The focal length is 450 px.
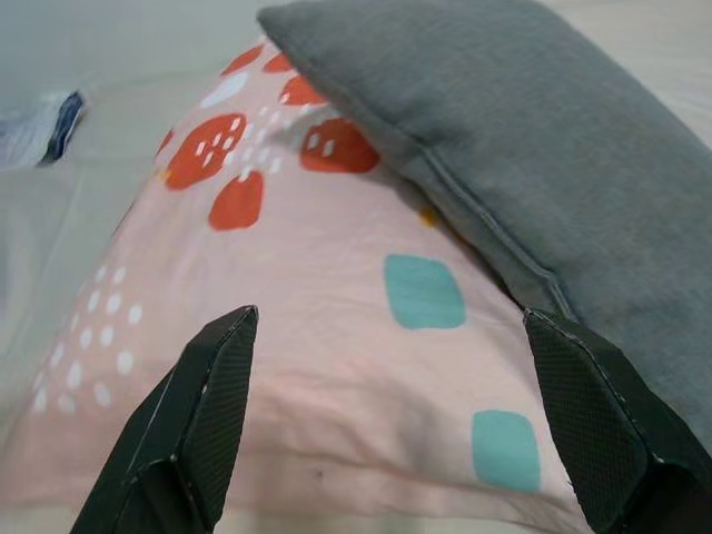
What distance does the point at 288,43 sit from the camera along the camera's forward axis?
268mm

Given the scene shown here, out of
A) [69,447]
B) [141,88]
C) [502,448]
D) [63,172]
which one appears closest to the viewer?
[502,448]

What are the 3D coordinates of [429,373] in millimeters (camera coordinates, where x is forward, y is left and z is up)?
(250, -40, -61)

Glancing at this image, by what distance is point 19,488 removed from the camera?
0.31 m

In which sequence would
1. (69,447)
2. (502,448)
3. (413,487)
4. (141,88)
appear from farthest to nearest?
(141,88), (69,447), (413,487), (502,448)

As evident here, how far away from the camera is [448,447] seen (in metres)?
0.24

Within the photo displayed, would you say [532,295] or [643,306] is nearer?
[643,306]

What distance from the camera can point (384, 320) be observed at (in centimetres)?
26.4

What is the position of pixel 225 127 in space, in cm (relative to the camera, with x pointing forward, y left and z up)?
(39.3, 11.5, 11.8)

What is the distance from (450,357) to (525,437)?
0.06 meters

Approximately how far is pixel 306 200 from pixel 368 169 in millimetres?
53

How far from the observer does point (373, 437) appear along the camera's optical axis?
25.1 centimetres

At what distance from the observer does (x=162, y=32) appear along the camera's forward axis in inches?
32.27

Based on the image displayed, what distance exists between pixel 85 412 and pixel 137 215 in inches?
5.84

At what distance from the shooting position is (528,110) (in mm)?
260

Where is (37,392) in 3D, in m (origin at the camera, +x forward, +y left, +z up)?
(0.304, 0.215, -0.087)

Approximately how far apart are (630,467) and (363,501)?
0.25m

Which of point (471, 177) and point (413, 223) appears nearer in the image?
point (471, 177)

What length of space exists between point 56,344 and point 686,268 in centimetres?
39.8

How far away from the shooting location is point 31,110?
2.877 ft

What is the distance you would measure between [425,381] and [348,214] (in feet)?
0.40

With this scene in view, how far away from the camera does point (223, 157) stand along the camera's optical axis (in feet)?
1.19

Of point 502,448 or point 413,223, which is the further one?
point 413,223
